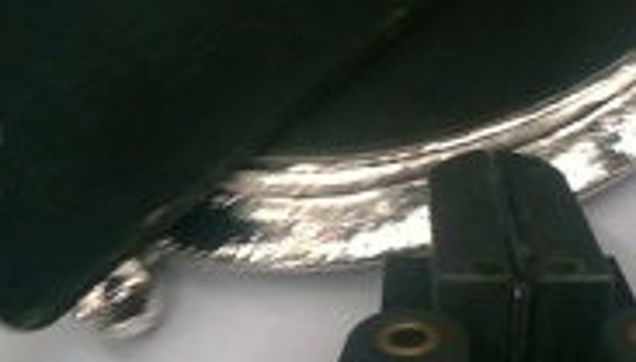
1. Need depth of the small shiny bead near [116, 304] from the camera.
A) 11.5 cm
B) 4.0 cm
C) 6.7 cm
A
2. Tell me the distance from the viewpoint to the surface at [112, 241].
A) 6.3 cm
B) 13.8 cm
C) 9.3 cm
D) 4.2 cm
C
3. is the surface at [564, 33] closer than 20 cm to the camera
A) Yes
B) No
A
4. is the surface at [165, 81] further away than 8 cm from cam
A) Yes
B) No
A
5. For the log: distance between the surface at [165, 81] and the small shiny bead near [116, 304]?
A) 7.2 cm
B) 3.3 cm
B
